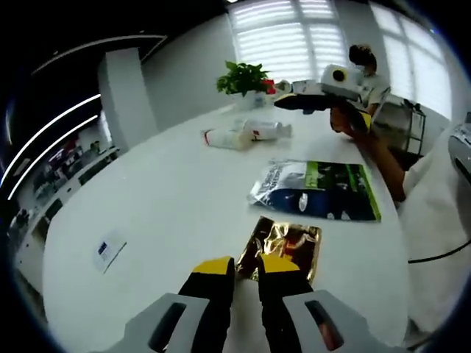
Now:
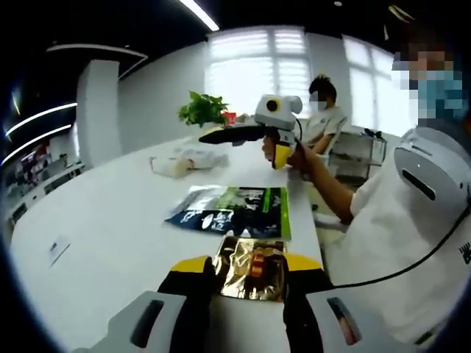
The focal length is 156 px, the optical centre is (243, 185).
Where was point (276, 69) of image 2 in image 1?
[307, 34]
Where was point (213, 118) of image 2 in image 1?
[255, 86]
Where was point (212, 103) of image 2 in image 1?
[251, 71]
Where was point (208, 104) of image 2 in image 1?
[248, 72]
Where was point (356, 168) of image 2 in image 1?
[397, 140]
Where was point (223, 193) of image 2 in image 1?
[306, 169]
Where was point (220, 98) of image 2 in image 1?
[259, 65]
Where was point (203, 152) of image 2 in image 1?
[267, 123]
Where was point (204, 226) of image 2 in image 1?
[301, 209]
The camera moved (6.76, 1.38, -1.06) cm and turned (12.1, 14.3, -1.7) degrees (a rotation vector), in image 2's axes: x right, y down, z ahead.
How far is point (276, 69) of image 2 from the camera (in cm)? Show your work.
Match in image 1: (307, 34)
Lens distortion: too large to triangulate
Depth ≈ 192.8 cm
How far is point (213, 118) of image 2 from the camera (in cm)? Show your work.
Match in image 1: (255, 86)
Lens distortion: too large to triangulate
Depth ≈ 96.7 cm
